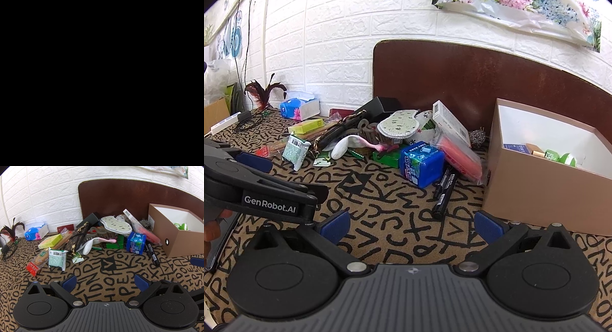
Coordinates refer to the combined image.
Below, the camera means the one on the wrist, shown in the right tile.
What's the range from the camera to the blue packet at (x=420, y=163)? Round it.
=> about 29 cm
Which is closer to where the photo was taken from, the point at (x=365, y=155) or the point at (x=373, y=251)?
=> the point at (x=373, y=251)
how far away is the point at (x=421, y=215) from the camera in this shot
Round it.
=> about 27 cm
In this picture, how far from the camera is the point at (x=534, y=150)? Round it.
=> about 37 cm
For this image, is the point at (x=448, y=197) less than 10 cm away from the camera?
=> no
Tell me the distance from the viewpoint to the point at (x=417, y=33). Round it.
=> about 41 cm
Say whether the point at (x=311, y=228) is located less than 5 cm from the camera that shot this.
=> no
